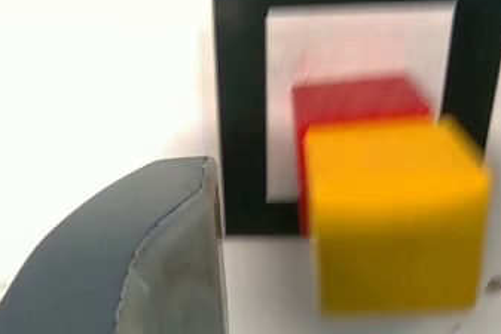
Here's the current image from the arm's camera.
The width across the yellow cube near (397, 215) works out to 0.041 meters.
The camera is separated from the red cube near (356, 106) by 0.177 meters.
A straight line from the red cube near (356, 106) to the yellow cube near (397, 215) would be 0.055 meters long.
